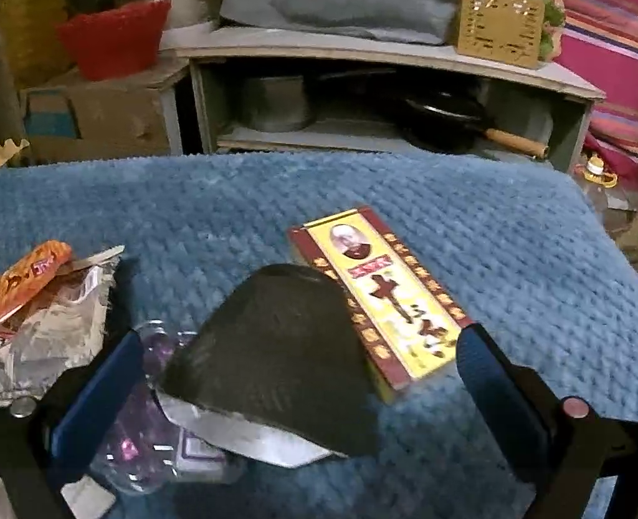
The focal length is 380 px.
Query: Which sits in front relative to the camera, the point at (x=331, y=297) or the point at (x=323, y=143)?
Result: The point at (x=331, y=297).
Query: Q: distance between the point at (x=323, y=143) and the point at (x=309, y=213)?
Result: Around 483 millimeters.
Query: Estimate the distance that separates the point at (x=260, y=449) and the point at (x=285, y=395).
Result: Around 40 millimeters.
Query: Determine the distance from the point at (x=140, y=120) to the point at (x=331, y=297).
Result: Around 504 millimeters.
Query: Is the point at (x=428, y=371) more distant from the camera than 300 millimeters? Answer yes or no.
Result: No.
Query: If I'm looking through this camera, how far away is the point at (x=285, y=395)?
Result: Around 126 millimeters.
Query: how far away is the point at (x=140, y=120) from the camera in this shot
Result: Around 515 millimeters.
